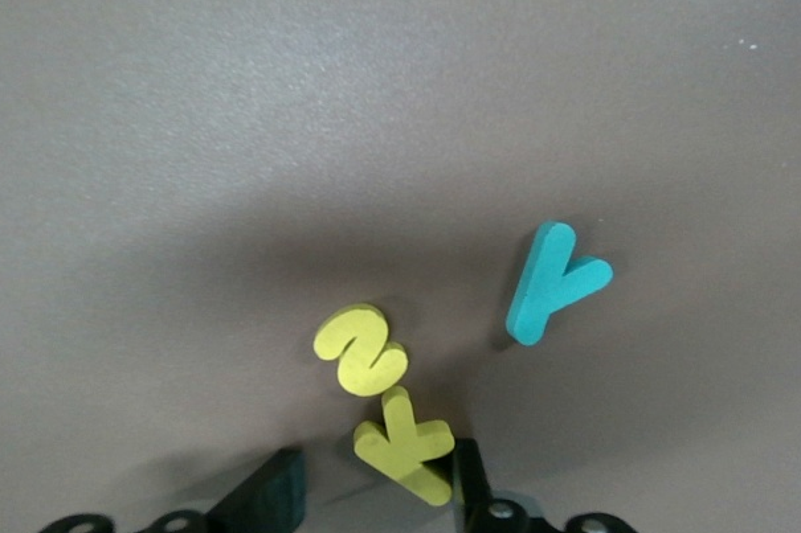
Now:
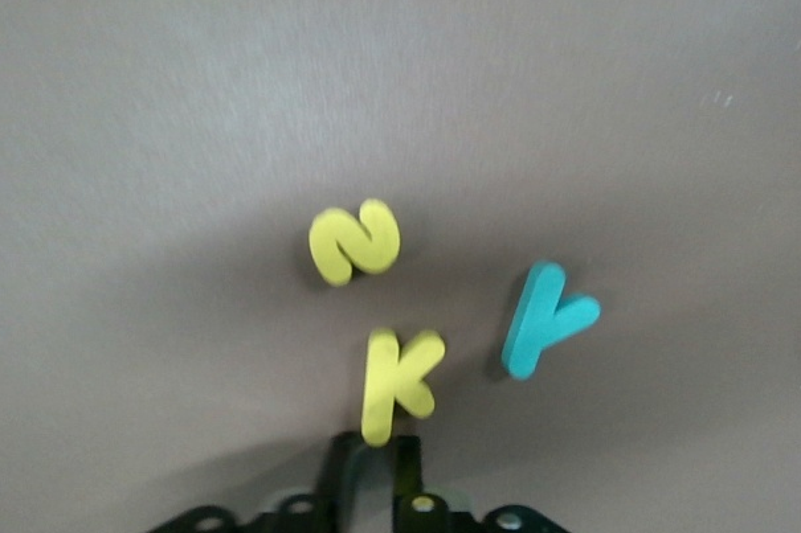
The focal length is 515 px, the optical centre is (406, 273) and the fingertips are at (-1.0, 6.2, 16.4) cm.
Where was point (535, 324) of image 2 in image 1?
[543, 287]
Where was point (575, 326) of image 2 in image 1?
[585, 288]
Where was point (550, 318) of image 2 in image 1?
[558, 280]
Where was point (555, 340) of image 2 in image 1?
[564, 303]
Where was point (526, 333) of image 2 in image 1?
[533, 297]
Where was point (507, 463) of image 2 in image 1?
[513, 439]
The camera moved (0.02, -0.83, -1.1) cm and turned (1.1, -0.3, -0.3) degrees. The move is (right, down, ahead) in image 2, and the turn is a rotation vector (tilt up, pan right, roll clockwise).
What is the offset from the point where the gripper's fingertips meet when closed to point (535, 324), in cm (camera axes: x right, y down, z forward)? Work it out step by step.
In image 1: (543, 287)
Lens distortion: small
Without the rotation = (543, 287) rotated by (-1.1, 0.3, 0.3) degrees = (546, 298)
Parallax in y = 298 − 324 = -26 px
Pixels from centre = 298 − 273 = 25 px
Depth = (focal length × move down − pixels from centre × move ahead) / parallax = (515 × (-0.83) − 25 × (-1.1)) / (-26) = (-427.45 − (-27.5)) / (-26) = -399.95 / (-26) = 15.4 cm
Right of the camera = (x − centre x) × depth / focal length = (535 − 406) × 15.4 / 515 = 3.9 cm
Down from the camera = (y − centre y) × depth / focal length = (324 − 273) × 15.4 / 515 = 1.5 cm
From the fingertips = (right, down, depth) − fingertips = (3.9, 1.5, 15.4) − (-1.0, 6.2, 16.4) = (4.9, -4.7, -1.0) cm
Is that point where the fingertips would close? no
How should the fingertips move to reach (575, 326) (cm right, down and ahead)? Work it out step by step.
In image 1: (585, 288)
Lens distortion: small
Without the rotation = (585, 288) rotated by (-1.1, 0.3, 0.3) degrees = (588, 299)
Parallax in y = 299 − 326 = -27 px
Pixels from centre = 299 − 273 = 26 px
Depth = (focal length × move down − pixels from centre × move ahead) / parallax = (515 × (-0.83) − 26 × (-1.1)) / (-27) = (-427.45 − (-28.6)) / (-27) = -398.85 / (-27) = 14.8 cm
Right of the camera = (x − centre x) × depth / focal length = (575 − 406) × 14.8 / 515 = 4.9 cm
Down from the camera = (y − centre y) × depth / focal length = (326 − 273) × 14.8 / 515 = 1.5 cm
From the fingertips = (right, down, depth) − fingertips = (4.9, 1.5, 14.8) − (-1.0, 6.2, 16.4) = (5.9, -4.7, -1.6) cm
Is that point where the fingertips would close? no
